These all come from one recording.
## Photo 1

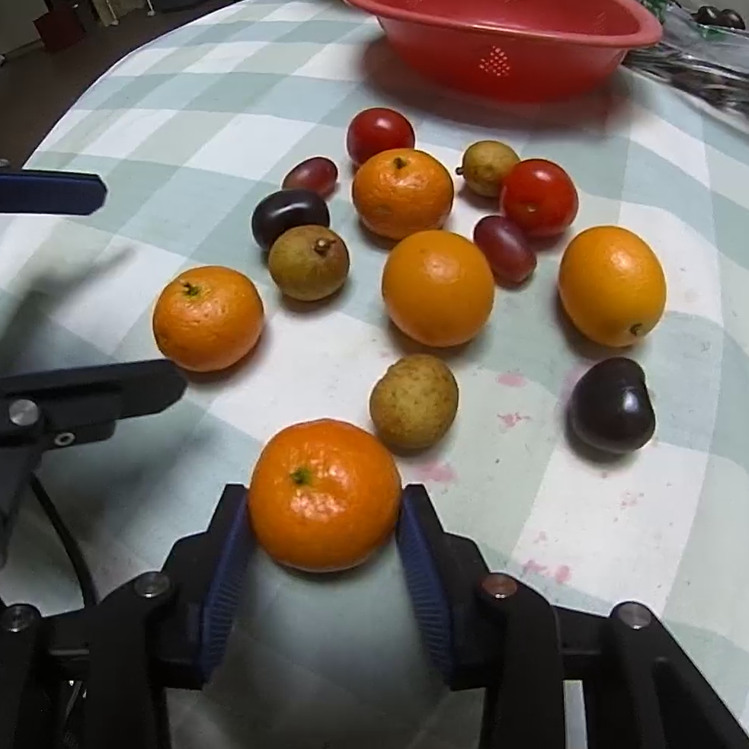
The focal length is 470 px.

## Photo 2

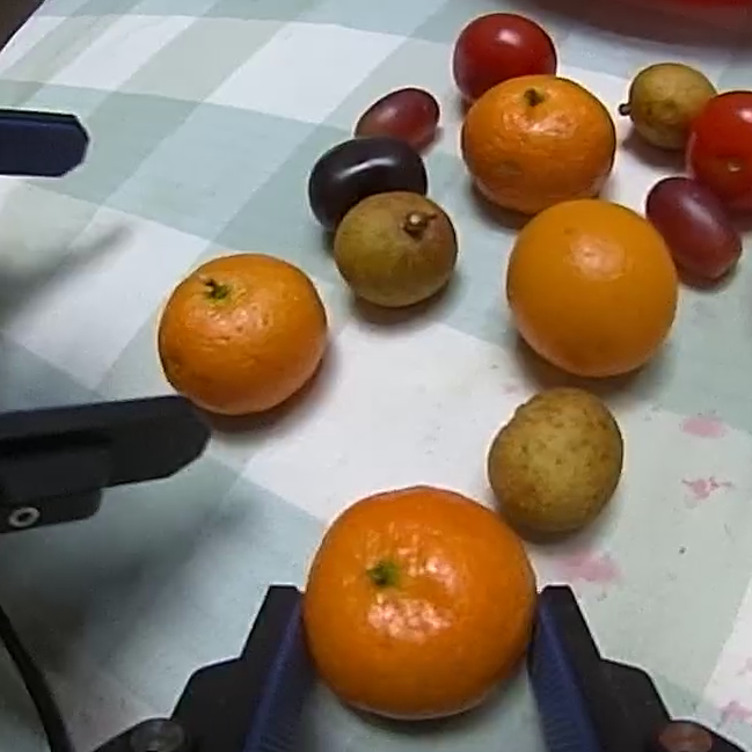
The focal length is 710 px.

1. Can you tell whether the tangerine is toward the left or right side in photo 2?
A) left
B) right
A
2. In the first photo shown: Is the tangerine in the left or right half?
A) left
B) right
A
